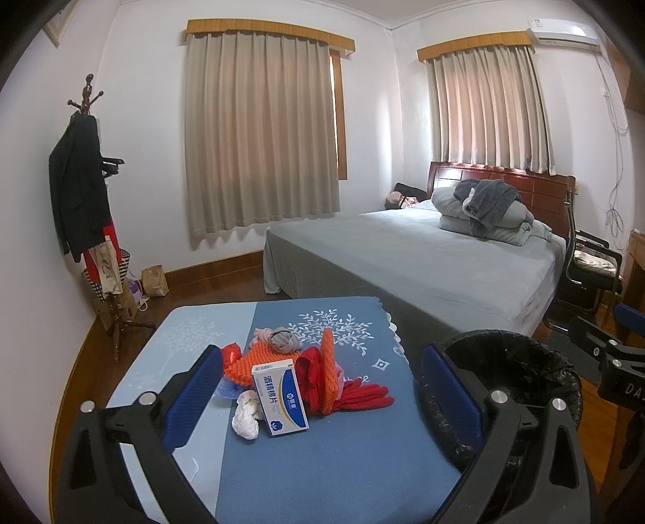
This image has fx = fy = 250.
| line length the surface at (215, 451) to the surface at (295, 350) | 24 centimetres |
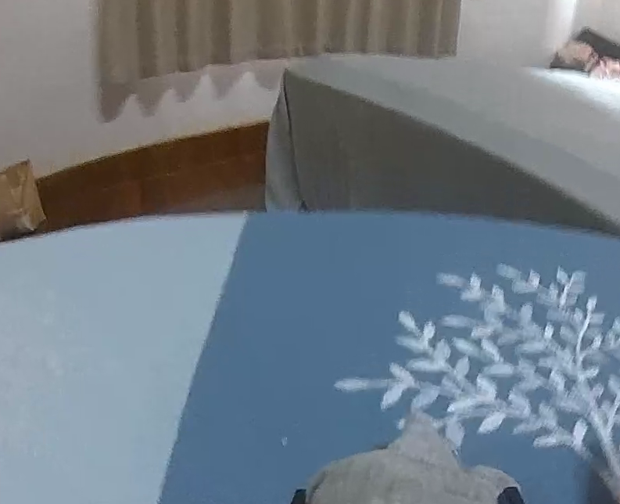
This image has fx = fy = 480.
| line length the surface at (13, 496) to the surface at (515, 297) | 26 centimetres |
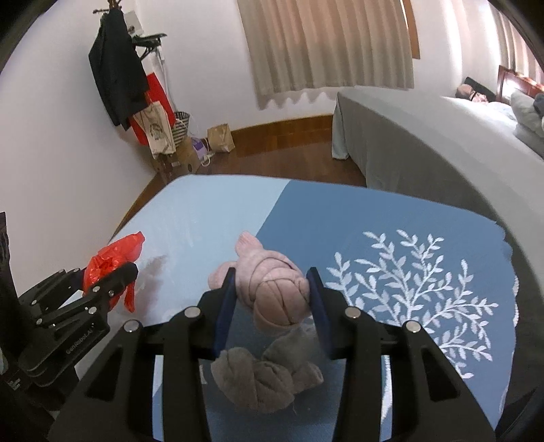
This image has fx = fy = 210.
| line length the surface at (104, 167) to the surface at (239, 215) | 122 centimetres |
